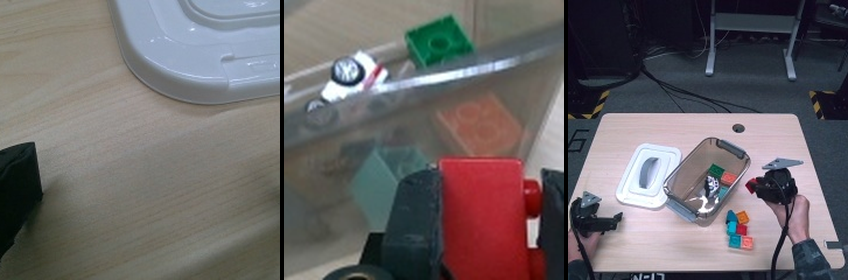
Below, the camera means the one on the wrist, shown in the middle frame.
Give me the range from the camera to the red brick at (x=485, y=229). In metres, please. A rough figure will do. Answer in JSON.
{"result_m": 0.10}
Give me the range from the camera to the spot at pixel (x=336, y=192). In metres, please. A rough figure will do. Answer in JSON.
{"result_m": 0.18}
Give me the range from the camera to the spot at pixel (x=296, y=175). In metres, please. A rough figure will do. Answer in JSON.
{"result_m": 0.15}
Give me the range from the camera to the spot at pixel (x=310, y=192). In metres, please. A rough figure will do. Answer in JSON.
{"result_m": 0.17}
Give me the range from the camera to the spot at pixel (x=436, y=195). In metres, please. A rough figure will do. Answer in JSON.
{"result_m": 0.09}
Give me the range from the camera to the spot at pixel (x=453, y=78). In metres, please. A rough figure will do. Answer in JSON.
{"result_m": 0.13}
